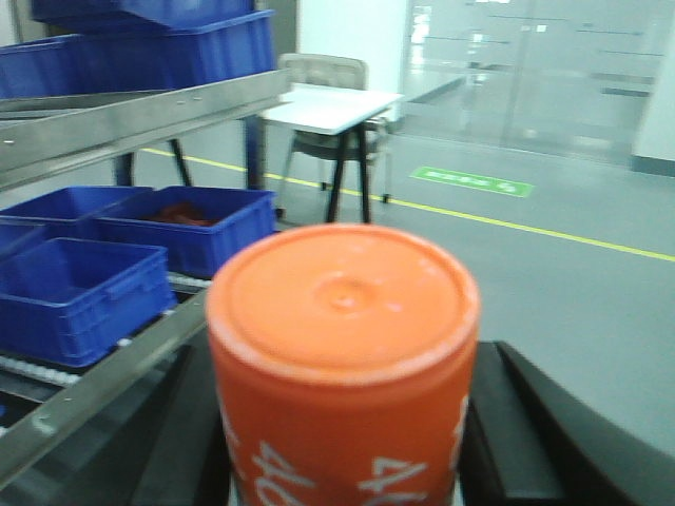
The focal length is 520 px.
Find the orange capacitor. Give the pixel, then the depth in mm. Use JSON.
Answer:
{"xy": [343, 349], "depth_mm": 75}

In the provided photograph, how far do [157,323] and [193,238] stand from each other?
255 millimetres

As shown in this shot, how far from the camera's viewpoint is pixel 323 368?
7.2 cm

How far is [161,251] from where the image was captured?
126.5 centimetres

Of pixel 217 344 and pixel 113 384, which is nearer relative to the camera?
pixel 217 344

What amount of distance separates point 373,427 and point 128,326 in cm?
123.2

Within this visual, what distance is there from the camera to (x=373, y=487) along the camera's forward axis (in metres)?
0.079

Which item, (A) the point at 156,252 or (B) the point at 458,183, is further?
(B) the point at 458,183

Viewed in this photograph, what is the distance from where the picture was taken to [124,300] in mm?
1168

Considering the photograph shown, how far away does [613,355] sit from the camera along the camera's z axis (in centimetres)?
231.1

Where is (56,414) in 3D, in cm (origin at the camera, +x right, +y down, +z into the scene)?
(-54.9, 35.3, 103.1)

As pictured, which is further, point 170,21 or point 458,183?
point 458,183

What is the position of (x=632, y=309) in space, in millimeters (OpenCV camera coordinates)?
(1471, 379, 2659)

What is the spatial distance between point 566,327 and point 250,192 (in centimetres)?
171.9

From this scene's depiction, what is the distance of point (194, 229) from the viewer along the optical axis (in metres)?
1.392

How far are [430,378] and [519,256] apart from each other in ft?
10.774

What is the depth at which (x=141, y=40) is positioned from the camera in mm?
1131

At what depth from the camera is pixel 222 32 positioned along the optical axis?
100.5 cm
